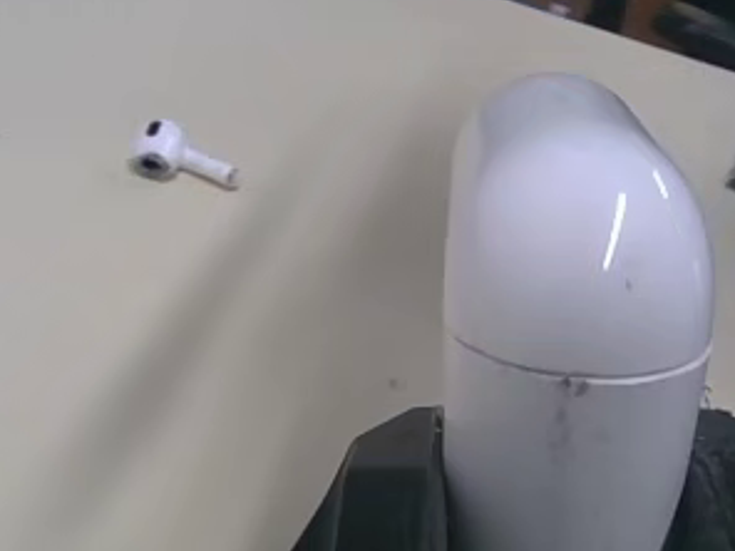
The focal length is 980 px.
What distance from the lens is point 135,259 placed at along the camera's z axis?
24.9cm

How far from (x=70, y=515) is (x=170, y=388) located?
4.1 centimetres

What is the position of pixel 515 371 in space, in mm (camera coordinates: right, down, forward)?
(11, 7, 69)

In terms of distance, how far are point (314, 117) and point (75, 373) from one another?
0.172 metres

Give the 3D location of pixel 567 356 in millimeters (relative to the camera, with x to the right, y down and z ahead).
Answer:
(14, 6, 67)

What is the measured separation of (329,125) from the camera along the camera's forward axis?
35.4cm

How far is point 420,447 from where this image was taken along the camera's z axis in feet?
0.254

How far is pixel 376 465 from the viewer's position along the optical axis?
0.245ft

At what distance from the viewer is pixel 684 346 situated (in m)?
0.068

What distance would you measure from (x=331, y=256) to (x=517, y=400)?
203 mm

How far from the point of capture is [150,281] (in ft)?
0.792

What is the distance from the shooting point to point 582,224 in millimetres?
67

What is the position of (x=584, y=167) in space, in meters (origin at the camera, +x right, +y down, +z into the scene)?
(0.015, -0.008, 0.069)

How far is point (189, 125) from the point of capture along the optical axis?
0.327m

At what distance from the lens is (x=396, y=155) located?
1.121 ft

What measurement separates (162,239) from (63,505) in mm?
99
